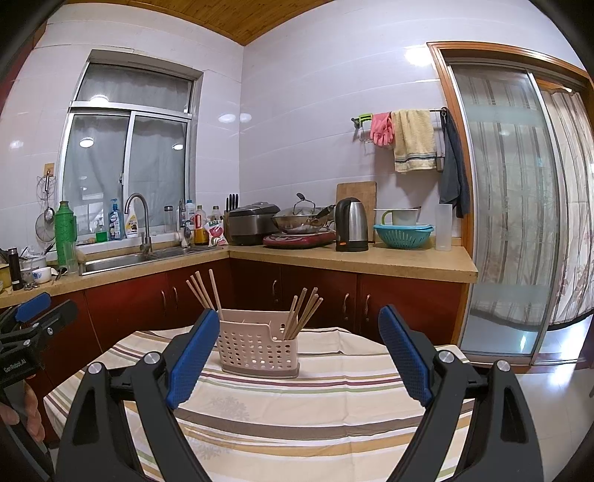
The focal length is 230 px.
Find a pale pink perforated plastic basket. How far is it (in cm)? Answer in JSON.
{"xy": [252, 347], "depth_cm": 44.7}
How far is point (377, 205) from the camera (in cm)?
125.4
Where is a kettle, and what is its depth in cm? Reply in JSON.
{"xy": [349, 216], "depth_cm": 93.4}
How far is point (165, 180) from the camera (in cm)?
153.6
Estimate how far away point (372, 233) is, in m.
1.233
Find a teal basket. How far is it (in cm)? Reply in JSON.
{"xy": [397, 236], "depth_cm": 95.8}
